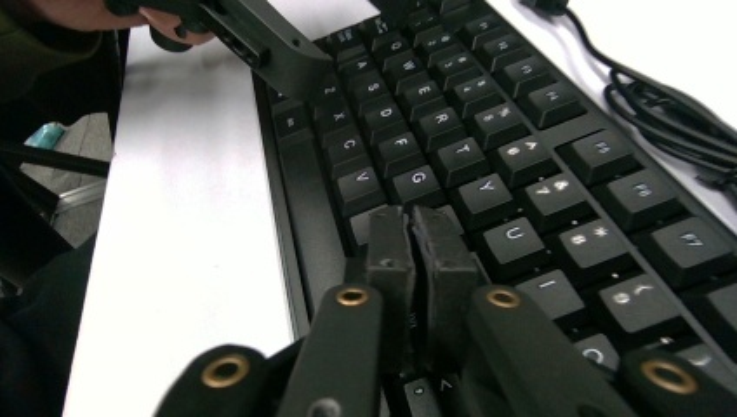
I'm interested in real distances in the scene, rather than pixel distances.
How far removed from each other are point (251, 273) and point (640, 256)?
0.132 m

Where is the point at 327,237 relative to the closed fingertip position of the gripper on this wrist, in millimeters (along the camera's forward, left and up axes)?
(21, 23, -4)

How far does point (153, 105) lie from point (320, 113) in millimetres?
132

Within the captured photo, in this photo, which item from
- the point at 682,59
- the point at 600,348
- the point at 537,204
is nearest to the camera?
the point at 600,348

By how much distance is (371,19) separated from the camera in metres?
0.202

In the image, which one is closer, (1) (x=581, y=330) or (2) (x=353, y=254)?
(1) (x=581, y=330)

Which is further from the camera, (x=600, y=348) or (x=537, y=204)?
(x=537, y=204)

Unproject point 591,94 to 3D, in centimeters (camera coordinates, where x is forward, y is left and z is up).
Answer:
(16.6, -9.9, 5.1)

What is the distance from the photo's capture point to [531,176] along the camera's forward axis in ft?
0.420

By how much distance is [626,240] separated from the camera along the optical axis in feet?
0.357

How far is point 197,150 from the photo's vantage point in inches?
7.90

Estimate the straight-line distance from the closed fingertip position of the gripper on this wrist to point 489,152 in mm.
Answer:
52

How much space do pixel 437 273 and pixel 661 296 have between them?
2.78 inches

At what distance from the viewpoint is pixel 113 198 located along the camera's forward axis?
0.636ft

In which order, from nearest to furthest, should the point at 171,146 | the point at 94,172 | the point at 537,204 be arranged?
the point at 537,204
the point at 171,146
the point at 94,172

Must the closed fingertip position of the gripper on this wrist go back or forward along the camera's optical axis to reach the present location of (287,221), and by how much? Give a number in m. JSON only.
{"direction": "forward", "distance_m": 0.032}

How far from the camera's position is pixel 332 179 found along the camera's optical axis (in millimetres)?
149

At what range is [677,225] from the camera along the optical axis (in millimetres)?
105

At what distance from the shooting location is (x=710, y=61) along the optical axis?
16.3 centimetres

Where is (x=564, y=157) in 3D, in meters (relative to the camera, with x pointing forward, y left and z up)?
(0.131, -0.068, 0.018)

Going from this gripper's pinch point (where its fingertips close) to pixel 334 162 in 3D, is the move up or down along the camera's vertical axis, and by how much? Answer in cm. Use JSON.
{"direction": "up", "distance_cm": 2.5}

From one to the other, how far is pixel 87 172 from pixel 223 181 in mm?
1203

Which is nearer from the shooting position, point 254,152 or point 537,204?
point 537,204

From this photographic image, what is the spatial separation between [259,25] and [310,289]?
89 millimetres

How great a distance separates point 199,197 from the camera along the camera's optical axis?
18.1 cm

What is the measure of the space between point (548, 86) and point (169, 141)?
0.193 metres

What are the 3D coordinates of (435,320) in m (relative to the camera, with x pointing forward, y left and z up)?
(0.070, -0.013, -0.021)
